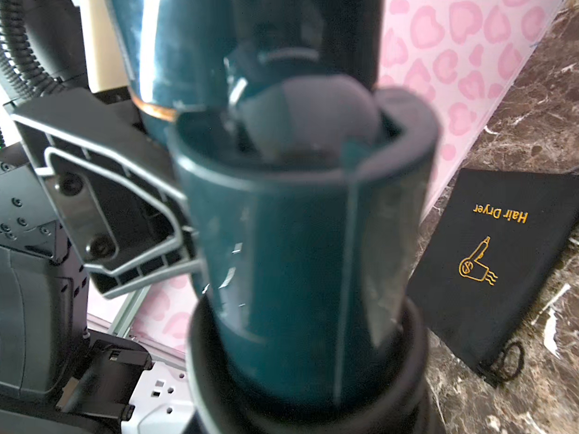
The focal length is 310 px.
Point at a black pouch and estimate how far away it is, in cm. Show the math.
Pixel: (511, 215)
Endpoints: (454, 353), (527, 173)
Size in the image = sqrt((527 - 454)^2 + (353 - 173)^2) = 194 px
Physical size: about 24.8 cm
Distance = focal length * physical size / size in the image = 310 * 24.8 / 194 = 39.6 cm
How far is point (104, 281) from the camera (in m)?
0.108
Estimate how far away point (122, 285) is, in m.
0.105
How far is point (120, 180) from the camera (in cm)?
8.5
